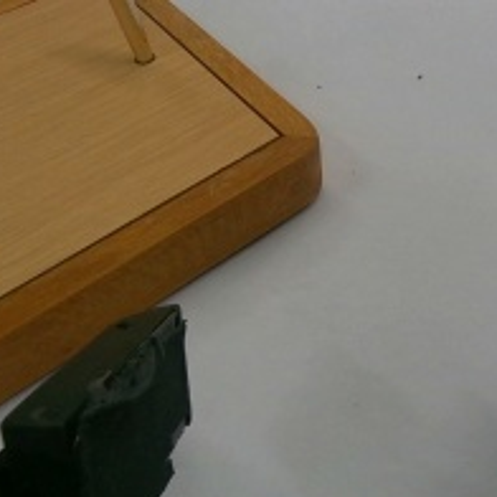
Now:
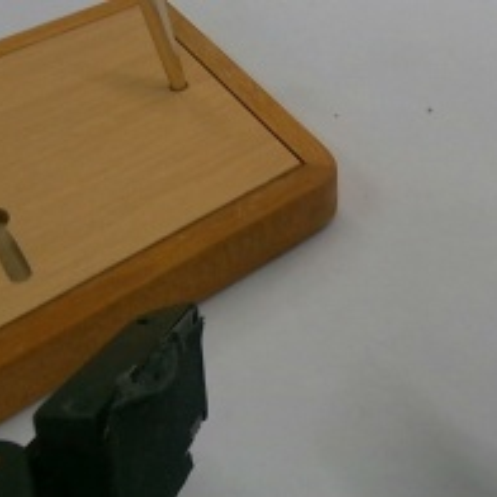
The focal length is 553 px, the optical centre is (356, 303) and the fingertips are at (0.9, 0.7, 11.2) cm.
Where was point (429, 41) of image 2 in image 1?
[417, 5]
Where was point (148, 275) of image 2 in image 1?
[112, 263]
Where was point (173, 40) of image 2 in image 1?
[137, 10]
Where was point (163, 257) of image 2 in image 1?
[129, 243]
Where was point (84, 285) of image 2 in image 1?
[41, 277]
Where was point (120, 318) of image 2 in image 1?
[83, 312]
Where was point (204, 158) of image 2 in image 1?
[172, 134]
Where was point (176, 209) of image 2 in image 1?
[142, 190]
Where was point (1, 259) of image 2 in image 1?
out of view
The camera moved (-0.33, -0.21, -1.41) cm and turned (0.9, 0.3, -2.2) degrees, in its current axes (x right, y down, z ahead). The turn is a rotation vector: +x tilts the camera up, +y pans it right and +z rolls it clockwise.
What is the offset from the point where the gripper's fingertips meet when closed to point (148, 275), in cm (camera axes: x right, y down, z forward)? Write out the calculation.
Match in image 1: (112, 263)
Lens distortion: small
Corrected for the turn = (112, 263) rotated by (-0.9, -0.3, 2.2) degrees = (110, 262)
Disparity in x = 110 - 148 = -38 px
Pixels from centre = 110 - 356 = -246 px
Depth = (focal length * move right - pixels from centre * move ahead) / disparity = (553 * (-0.33) - (-246) * (-1.41)) / (-38) = (-182.49 - 346.86) / (-38) = -529.35 / (-38) = 13.9 cm
Right of the camera = (x - centre x) * depth / focal length = (148 - 356) * 13.9 / 553 = -5.2 cm
Down from the camera = (y - centre y) * depth / focal length = (275 - 303) * 13.9 / 553 = -0.7 cm
From the fingertips = (right, down, depth) - fingertips = (-5.2, -0.7, 13.9) - (0.9, 0.7, 11.2) = (-6.1, -1.4, 2.7) cm
Would closing now pinch that exact spot? no
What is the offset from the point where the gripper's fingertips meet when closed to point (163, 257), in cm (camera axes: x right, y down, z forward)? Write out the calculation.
Match in image 1: (129, 243)
Lens distortion: small
Corrected for the turn = (129, 243) rotated by (-0.9, -0.3, 2.2) degrees = (128, 243)
Disparity in x = 128 - 163 = -35 px
Pixels from centre = 128 - 356 = -228 px
Depth = (focal length * move right - pixels from centre * move ahead) / disparity = (553 * (-0.33) - (-228) * (-1.41)) / (-35) = (-182.49 - 321.48) / (-35) = -503.97 / (-35) = 14.4 cm
Right of the camera = (x - centre x) * depth / focal length = (163 - 356) * 14.4 / 553 = -5.0 cm
Down from the camera = (y - centre y) * depth / focal length = (257 - 303) * 14.4 / 553 = -1.2 cm
From the fingertips = (right, down, depth) - fingertips = (-5.0, -1.2, 14.4) - (0.9, 0.7, 11.2) = (-5.9, -1.9, 3.2) cm
Would closing now pinch that exact spot? no
